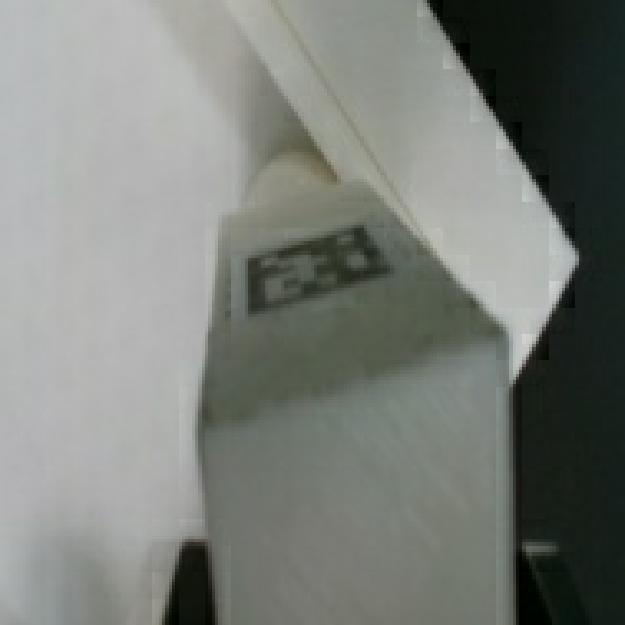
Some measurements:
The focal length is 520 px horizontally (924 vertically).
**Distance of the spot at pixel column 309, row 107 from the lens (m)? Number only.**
0.112

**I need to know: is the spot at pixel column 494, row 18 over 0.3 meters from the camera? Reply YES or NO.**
NO

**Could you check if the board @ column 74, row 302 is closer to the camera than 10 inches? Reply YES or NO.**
YES

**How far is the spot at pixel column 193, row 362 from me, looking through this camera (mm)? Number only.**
149

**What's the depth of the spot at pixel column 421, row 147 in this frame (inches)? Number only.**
4.4

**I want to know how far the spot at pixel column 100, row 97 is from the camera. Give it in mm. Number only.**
138

